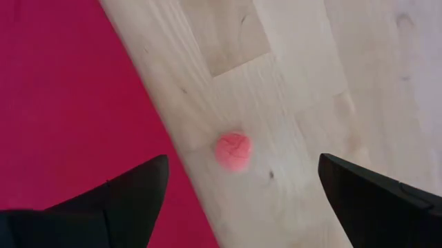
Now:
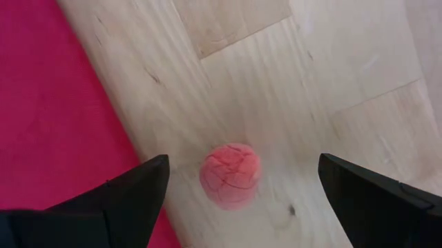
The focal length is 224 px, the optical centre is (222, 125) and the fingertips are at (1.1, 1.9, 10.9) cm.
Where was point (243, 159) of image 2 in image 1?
[242, 140]
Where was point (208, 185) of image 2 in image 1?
[220, 157]
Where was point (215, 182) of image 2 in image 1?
[225, 155]
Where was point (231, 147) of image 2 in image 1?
[233, 133]
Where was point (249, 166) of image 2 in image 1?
[245, 144]
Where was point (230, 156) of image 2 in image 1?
[233, 138]
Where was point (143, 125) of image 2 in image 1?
[174, 120]
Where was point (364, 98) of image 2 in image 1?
[314, 102]
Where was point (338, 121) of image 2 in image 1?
[299, 117]
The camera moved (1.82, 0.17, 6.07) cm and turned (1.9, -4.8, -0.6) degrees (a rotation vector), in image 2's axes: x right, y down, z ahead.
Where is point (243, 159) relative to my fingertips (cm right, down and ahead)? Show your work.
Same point in image 1: (242, 140)
Lens distortion: small
Without the rotation = (242, 140) rotated by (-1.9, 4.8, 0.6) degrees = (261, 148)
Shift in x = 261 − 243 = 18 px
Pixels from centre = 261 − 222 = 39 px
Depth = (focal length × move right − pixels from centre × move ahead) / shift = (224 × 1.82 − 39 × 6.07) / 18 = (407.68 − 236.73) / 18 = 170.95 / 18 = 9.5 cm
Right of the camera = (x − centre x) × depth / focal length = (243 − 222) × 9.5 / 224 = 0.9 cm
Down from the camera = (y − centre y) × depth / focal length = (159 − 125) × 9.5 / 224 = 1.4 cm
Offset = (right, down, depth) − fingertips = (0.9, 1.4, 9.5) − (1.1, 1.9, 10.9) = (-0.2, -0.5, -1.4) cm
Is that point where the fingertips would close? yes
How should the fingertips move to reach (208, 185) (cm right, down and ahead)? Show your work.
Same point in image 1: (220, 157)
Lens distortion: small
Without the rotation = (220, 157) rotated by (-1.9, 4.8, 0.6) degrees = (238, 165)
Shift in x = 238 − 208 = 30 px
Pixels from centre = 238 − 222 = 16 px
Depth = (focal length × move right − pixels from centre × move ahead) / shift = (224 × 1.82 − 16 × 6.07) / 30 = (407.68 − 97.12) / 30 = 310.56 / 30 = 10.4 cm
Right of the camera = (x − centre x) × depth / focal length = (208 − 222) × 10.4 / 224 = -0.7 cm
Down from the camera = (y − centre y) × depth / focal length = (185 − 125) × 10.4 / 224 = 2.8 cm
Offset = (right, down, depth) − fingertips = (-0.7, 2.8, 10.4) − (1.1, 1.9, 10.9) = (-1.8, 0.9, -0.5) cm
Is that point where the fingertips would close? yes
